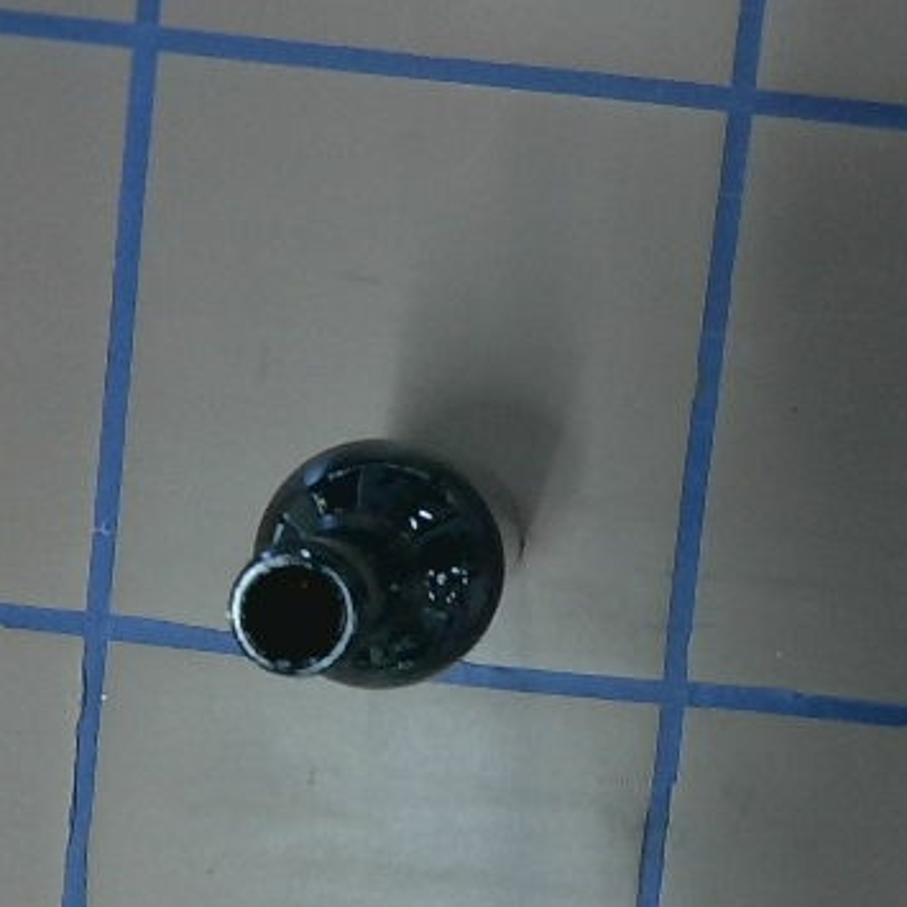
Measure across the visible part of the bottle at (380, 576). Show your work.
Real span ≈ 6.9 cm
Edge pixels: (261, 522), (487, 624)
Span in pixels = √((487 − 261)² + (624 − 522)²) = 248 px
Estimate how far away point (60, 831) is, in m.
0.499
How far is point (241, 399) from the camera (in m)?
0.483
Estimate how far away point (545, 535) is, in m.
0.486
